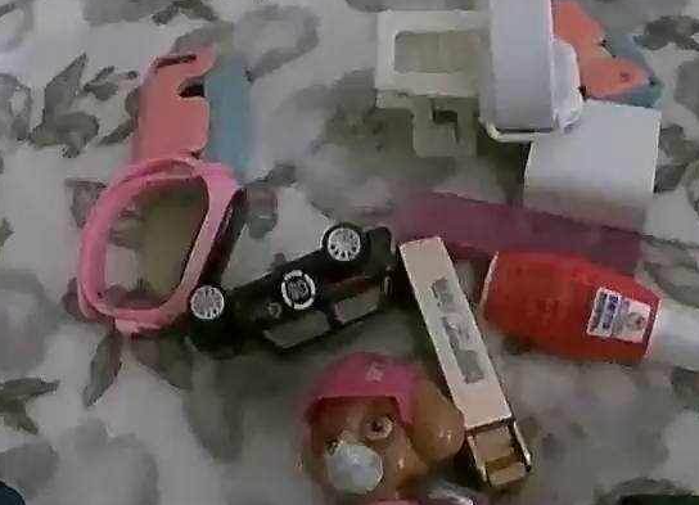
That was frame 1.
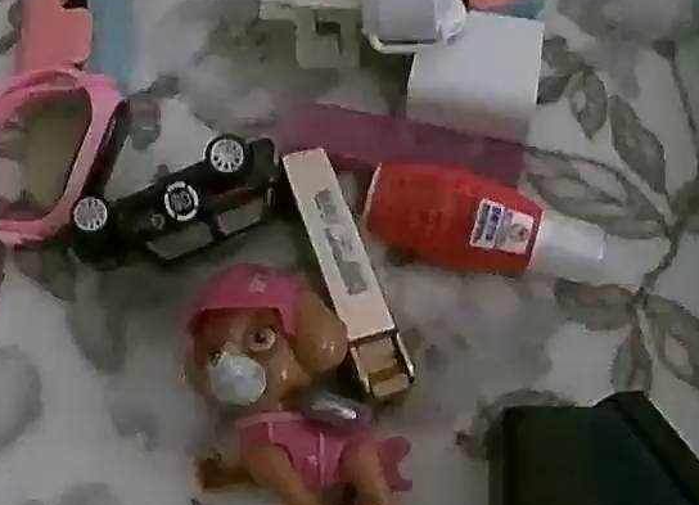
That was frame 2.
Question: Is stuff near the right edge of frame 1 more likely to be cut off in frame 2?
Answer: no

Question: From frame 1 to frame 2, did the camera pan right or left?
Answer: right

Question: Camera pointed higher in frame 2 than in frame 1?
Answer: no

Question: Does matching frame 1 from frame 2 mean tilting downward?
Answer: no

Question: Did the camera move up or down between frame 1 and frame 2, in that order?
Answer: down

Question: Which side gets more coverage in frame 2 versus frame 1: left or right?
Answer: right

